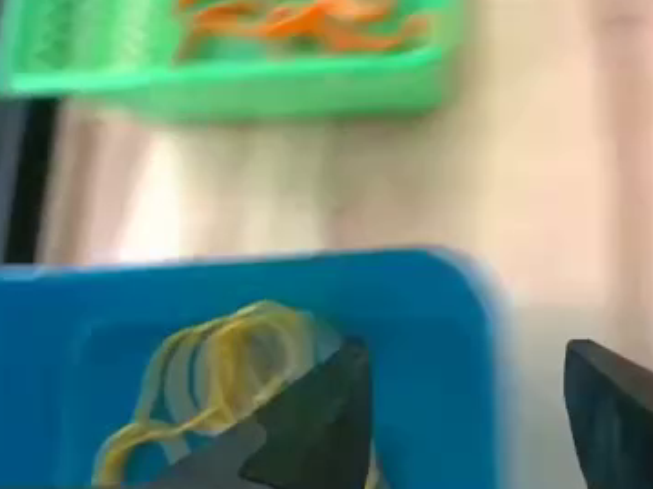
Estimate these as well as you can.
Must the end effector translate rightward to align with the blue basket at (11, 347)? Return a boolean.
False
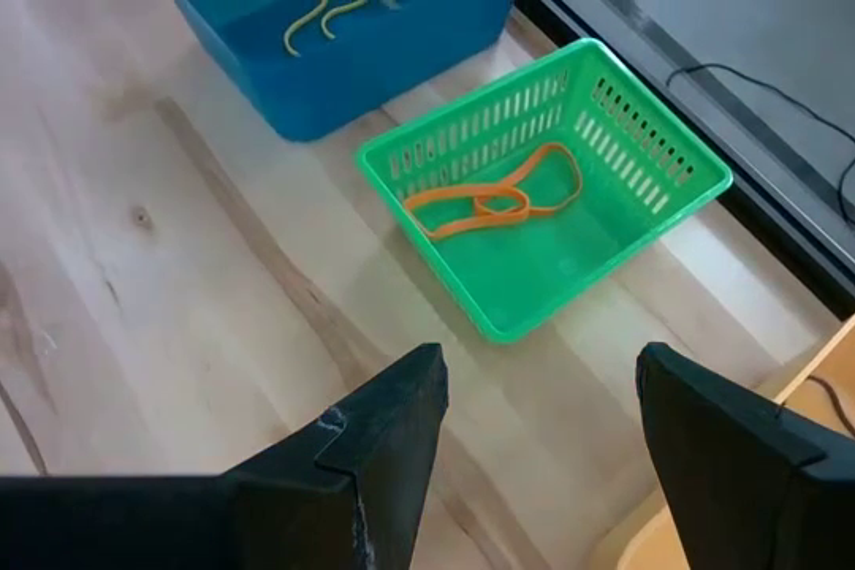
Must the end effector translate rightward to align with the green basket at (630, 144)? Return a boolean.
True
